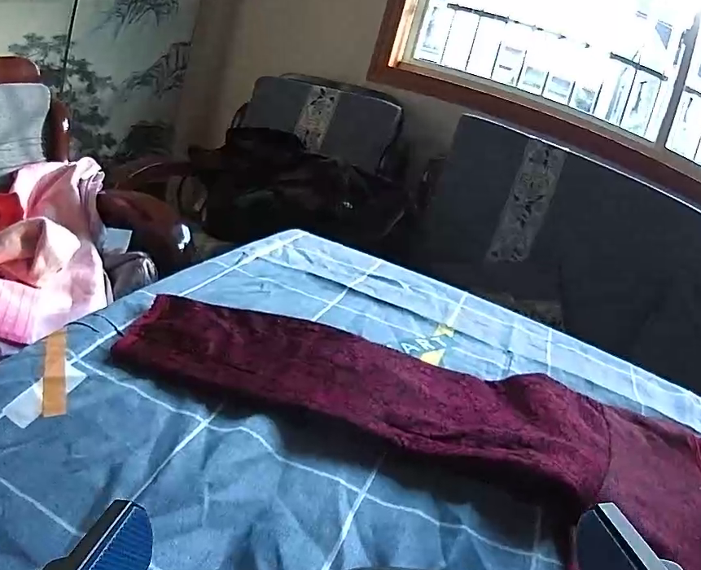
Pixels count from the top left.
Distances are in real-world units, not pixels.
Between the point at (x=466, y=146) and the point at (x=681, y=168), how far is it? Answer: 0.72 metres
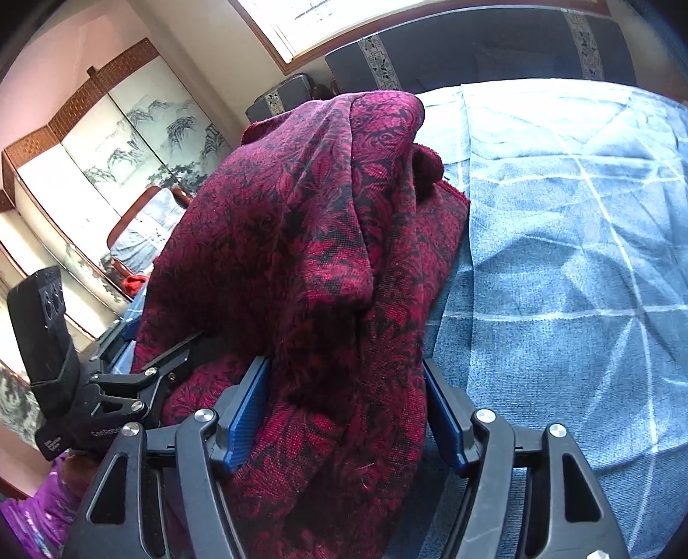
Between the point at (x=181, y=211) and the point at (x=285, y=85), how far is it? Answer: 0.98 metres
